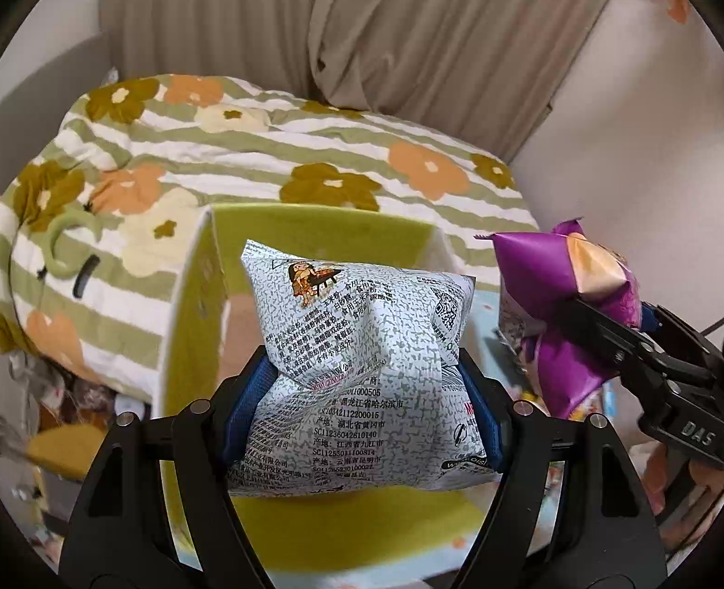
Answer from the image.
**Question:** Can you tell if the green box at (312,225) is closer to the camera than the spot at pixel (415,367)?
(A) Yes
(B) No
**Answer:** B

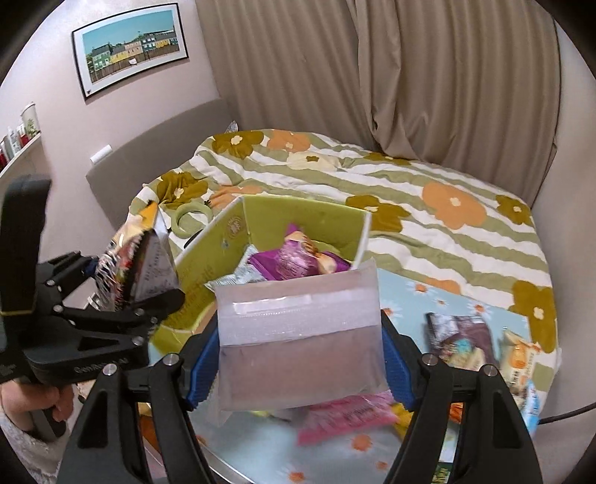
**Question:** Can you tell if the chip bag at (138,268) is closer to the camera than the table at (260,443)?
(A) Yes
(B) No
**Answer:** A

